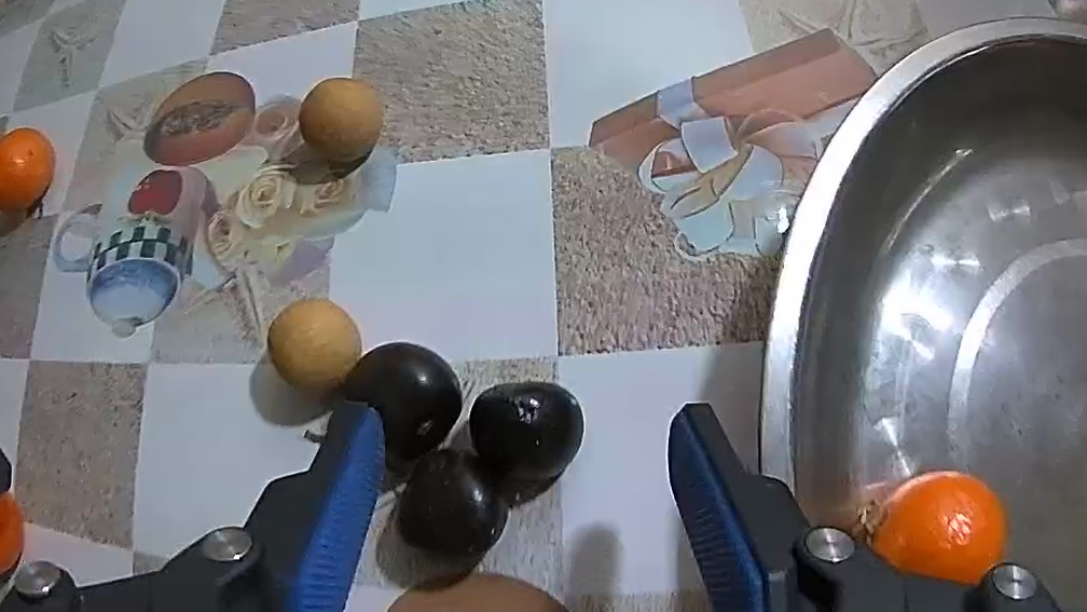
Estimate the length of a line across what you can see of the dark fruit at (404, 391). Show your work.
Real size ≈ 2.8 cm
Endpoints: (376, 347), (438, 443)
Size in the image = √((438 - 376)² + (443 - 347)²) = 114 px
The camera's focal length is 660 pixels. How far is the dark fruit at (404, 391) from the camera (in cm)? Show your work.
Depth = focal length × real size / size in the image = 660 × 2.8 / 114 = 16.2 cm
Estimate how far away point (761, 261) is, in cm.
16.9
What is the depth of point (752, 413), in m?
0.155
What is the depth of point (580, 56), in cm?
20.3
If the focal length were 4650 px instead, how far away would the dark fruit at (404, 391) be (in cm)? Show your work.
Depth = focal length × real size / size in the image = 4650 × 2.8 / 114 = 114.2 cm
